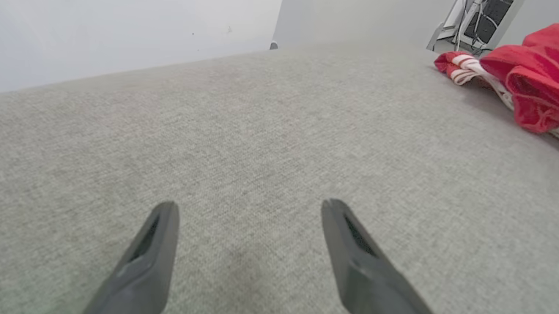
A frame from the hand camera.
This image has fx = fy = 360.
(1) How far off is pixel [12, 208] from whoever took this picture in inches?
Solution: 4.6 inches
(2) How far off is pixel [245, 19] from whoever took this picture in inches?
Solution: 21.6 inches
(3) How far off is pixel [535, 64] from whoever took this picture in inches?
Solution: 12.5 inches
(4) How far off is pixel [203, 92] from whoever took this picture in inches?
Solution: 8.5 inches
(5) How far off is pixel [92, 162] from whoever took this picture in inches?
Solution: 5.7 inches
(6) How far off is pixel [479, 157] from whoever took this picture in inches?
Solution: 9.5 inches
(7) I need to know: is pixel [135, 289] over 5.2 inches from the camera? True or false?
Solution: False
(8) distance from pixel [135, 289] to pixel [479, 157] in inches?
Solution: 9.2 inches
